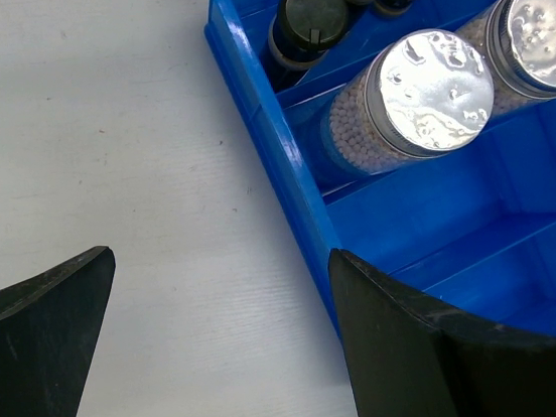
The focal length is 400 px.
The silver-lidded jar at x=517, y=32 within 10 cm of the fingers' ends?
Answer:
No.
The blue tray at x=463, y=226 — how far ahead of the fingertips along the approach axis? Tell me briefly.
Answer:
12.5 cm ahead.
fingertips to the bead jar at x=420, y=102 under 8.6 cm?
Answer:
No.
